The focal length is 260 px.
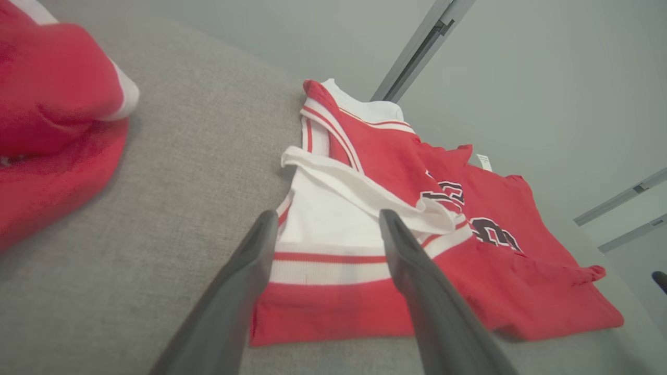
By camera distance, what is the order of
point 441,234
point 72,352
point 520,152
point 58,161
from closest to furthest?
point 72,352 < point 58,161 < point 441,234 < point 520,152

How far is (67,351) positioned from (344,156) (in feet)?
0.568

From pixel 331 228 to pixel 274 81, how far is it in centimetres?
19.8

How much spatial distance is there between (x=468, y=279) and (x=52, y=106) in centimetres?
22.5

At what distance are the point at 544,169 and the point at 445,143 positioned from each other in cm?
37.3

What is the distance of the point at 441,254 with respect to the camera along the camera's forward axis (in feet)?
0.548

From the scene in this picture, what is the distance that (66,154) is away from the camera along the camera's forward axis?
0.104 metres

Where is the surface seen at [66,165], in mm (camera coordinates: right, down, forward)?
(-110, -5, 102)

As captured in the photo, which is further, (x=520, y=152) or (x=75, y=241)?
(x=520, y=152)

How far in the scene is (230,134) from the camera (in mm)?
179

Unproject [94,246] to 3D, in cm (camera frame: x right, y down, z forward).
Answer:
(-9.7, 2.7, 10.1)

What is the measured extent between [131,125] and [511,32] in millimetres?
707

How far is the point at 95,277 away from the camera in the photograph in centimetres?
9.5

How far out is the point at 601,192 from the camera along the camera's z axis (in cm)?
88.7

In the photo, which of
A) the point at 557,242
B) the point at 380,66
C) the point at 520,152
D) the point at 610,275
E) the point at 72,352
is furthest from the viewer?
the point at 520,152

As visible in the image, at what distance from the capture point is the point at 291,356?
10.9 centimetres

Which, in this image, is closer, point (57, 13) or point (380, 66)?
point (57, 13)

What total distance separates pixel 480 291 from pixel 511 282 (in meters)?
0.041

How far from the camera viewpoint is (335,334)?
4.73 inches

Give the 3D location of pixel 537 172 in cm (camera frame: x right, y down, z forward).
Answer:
(67.6, -2.2, 82.5)

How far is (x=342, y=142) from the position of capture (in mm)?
208

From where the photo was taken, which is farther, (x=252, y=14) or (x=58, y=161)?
(x=252, y=14)

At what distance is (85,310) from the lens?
0.088 m
